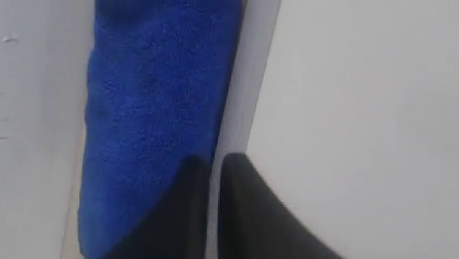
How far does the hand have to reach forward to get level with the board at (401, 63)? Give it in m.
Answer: 0.060m
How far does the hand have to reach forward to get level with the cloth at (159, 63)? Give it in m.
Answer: 0.095m
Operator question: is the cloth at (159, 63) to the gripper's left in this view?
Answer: yes
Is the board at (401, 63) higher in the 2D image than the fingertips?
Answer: yes
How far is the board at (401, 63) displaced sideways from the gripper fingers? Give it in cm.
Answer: 6.1cm to the right
